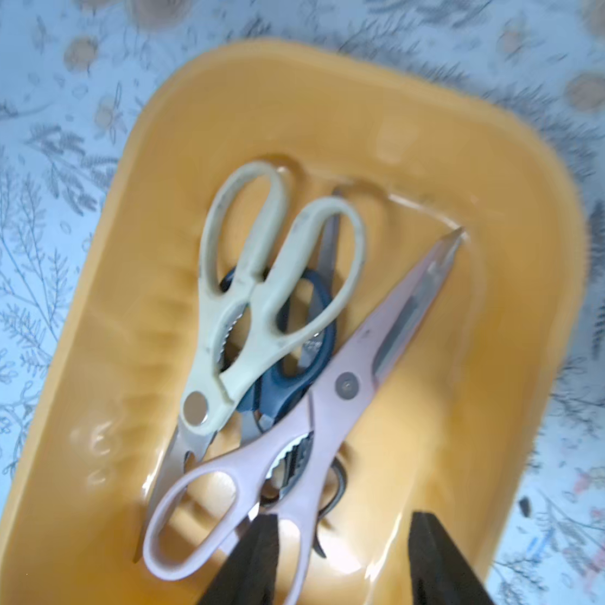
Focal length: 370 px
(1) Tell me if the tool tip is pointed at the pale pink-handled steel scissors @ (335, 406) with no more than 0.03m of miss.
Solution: yes
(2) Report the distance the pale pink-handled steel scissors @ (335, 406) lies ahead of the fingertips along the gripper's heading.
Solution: 2.8in
